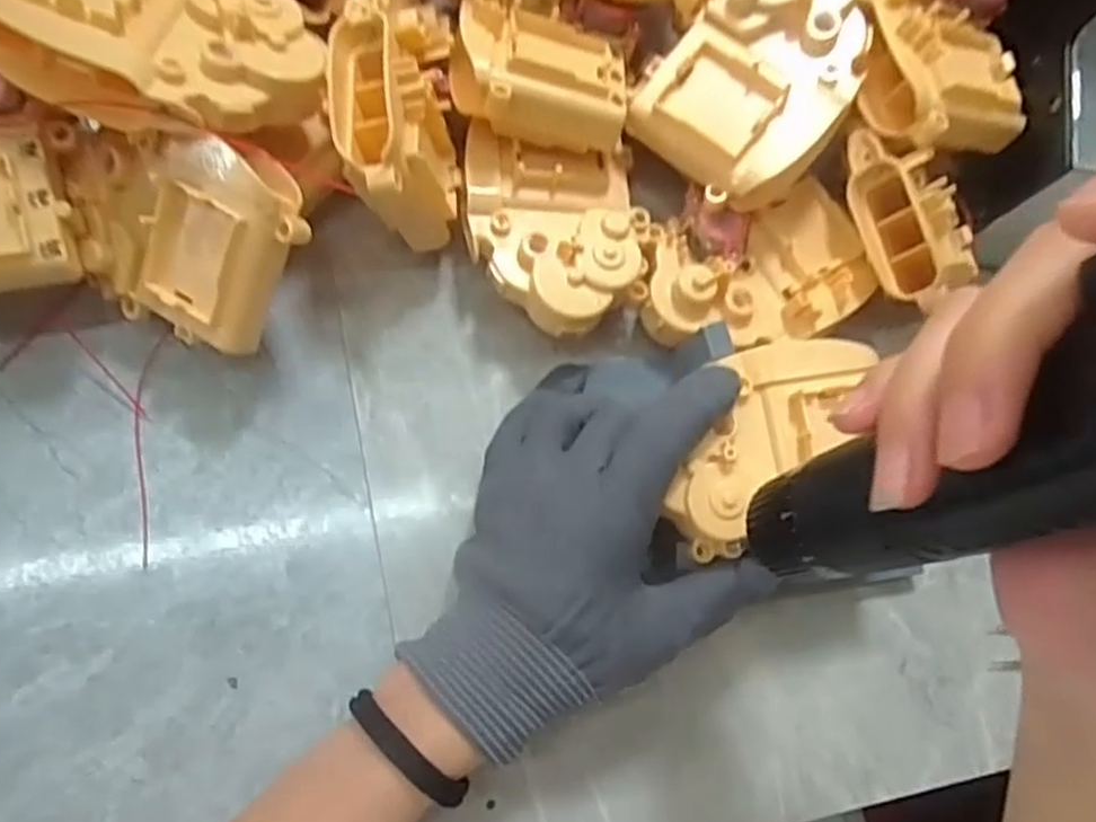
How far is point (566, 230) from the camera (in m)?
0.306
